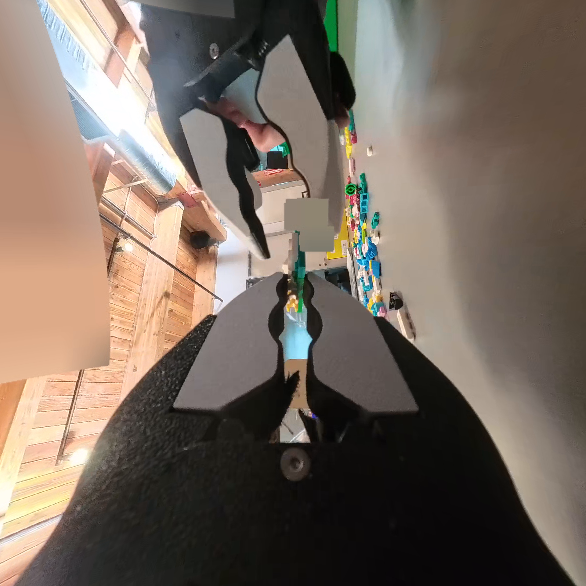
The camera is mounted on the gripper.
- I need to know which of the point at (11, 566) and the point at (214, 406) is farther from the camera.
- The point at (11, 566).
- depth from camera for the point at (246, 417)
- Around 6.8 cm.
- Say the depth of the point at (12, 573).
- Around 187.7 cm.
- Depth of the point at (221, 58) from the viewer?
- 12.2 cm from the camera.
